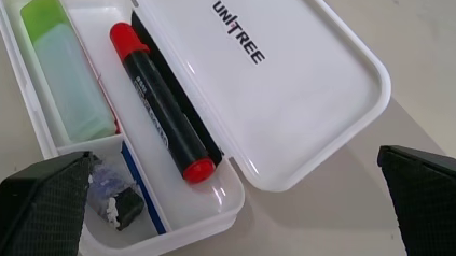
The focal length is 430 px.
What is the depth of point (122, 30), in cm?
26.8
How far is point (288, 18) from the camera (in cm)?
23.0
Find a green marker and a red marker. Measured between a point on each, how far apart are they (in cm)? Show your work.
Green marker: at (87, 119), depth: about 21.6 cm
Red marker: at (195, 166), depth: about 21.4 cm
Difference in the image plane: about 6.0 cm
Depth difference = 21.6 - 21.4 = 0.2 cm
Total distance = sqrt(difference in the image plane^2 + depth difference^2) = sqrt(6.0^2 + 0.2^2) = 6.0 cm
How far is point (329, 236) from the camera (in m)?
0.230
